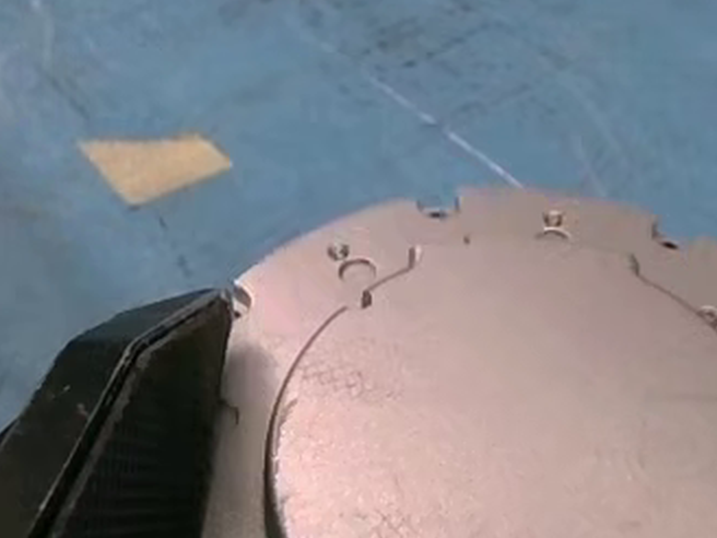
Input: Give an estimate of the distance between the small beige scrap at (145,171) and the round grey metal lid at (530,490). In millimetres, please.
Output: About 134 millimetres apart.
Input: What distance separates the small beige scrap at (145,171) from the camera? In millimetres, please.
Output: About 189 millimetres.
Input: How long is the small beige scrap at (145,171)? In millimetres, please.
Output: 28 millimetres, roughly.
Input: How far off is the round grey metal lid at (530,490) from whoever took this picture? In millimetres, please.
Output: Roughly 82 millimetres.
